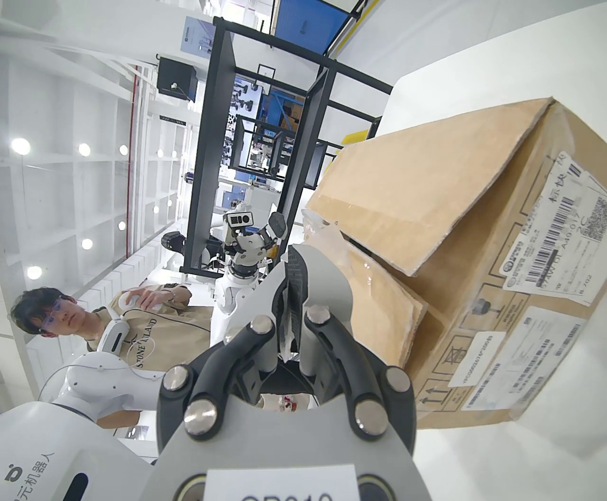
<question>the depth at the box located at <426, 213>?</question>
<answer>15.4 cm.</answer>
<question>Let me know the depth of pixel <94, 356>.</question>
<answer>Approximately 46.1 cm.</answer>
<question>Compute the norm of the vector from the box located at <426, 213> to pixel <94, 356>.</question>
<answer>Roughly 64.6 cm.</answer>
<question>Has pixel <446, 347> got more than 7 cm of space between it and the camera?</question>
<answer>yep</answer>
